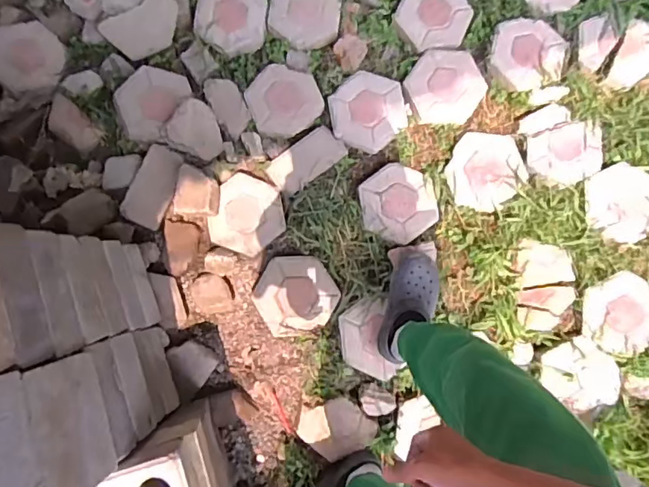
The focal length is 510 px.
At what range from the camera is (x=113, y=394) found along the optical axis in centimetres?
85.2

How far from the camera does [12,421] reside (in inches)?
23.13

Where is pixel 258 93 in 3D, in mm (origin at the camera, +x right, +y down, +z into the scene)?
(-178, -403, 1355)

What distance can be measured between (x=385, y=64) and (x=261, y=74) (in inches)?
13.33

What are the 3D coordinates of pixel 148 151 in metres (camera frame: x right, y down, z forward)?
(-0.451, -0.235, 1.277)

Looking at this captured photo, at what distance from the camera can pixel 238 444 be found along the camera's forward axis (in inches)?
49.33

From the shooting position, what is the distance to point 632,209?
1305mm

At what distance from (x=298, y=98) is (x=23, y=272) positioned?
2.836 ft

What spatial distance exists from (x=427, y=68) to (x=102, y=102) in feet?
2.80

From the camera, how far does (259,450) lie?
4.151ft

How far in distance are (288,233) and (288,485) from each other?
23.75 inches

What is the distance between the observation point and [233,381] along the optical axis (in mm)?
1248

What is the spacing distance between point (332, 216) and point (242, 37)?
1.799 feet

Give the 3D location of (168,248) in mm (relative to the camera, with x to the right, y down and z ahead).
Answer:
(-400, 13, 1284)

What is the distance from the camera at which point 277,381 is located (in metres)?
1.27

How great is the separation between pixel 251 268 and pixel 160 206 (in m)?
0.28

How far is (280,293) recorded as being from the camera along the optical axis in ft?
4.08

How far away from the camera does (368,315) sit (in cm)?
126.6
